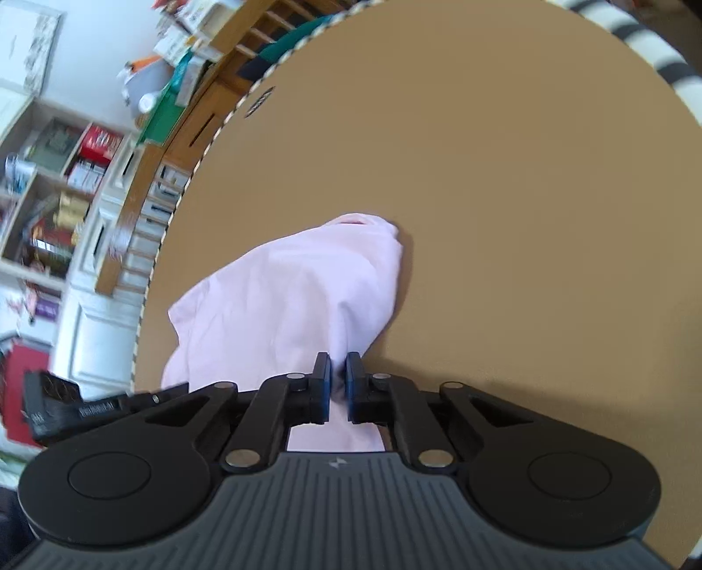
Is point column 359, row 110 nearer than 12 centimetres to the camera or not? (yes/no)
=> No
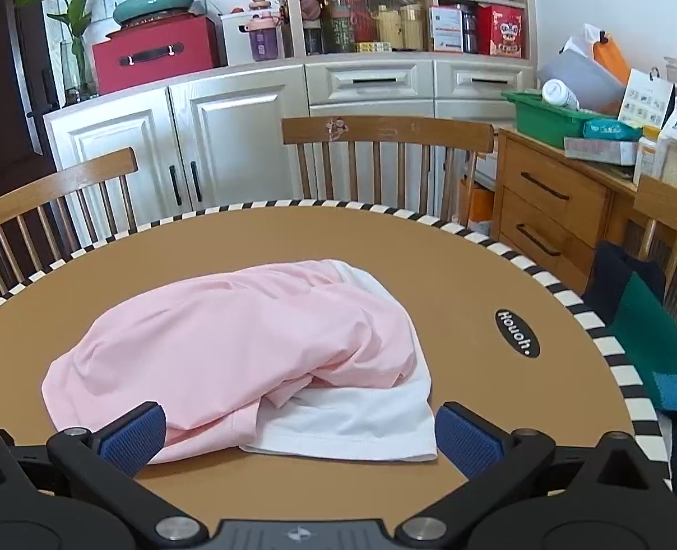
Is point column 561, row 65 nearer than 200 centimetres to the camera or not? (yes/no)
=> Yes
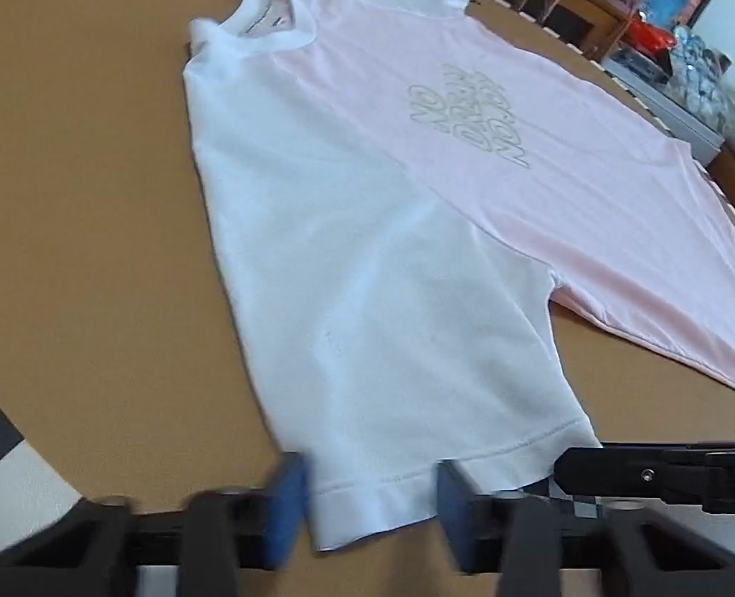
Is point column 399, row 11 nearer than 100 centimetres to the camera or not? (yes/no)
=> Yes
